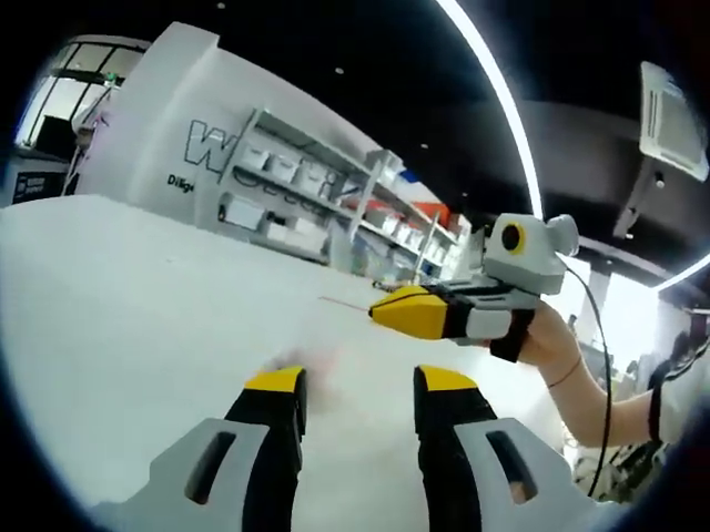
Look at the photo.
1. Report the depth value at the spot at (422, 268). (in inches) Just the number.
176.4
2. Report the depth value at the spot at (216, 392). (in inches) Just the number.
5.7
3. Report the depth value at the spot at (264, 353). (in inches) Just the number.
9.6
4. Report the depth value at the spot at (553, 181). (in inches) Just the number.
93.2
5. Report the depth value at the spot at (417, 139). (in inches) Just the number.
120.7
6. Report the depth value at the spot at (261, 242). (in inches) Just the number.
90.6
